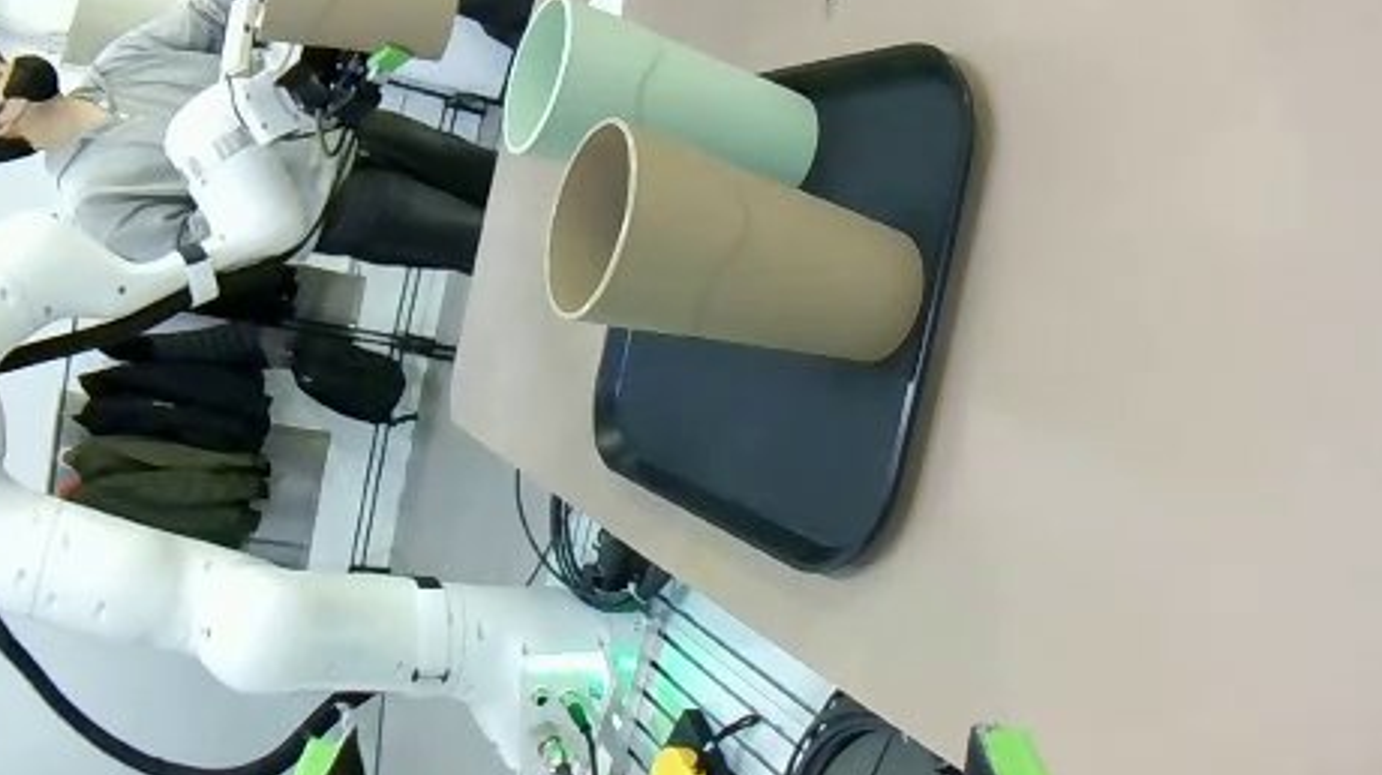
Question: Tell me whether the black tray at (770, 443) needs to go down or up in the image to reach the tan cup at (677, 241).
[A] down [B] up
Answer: [B] up

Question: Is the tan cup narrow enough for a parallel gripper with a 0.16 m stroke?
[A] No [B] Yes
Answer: [B] Yes

